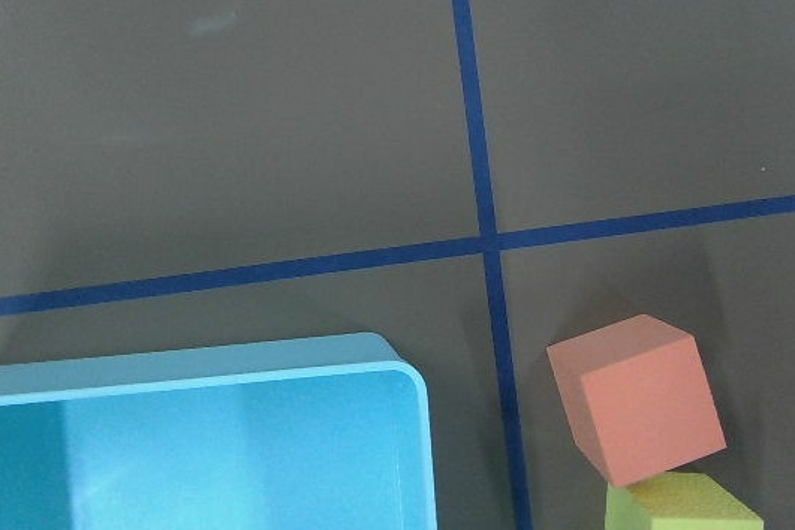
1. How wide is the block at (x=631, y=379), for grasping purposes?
3.1 inches.
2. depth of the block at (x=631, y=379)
14.0 inches.
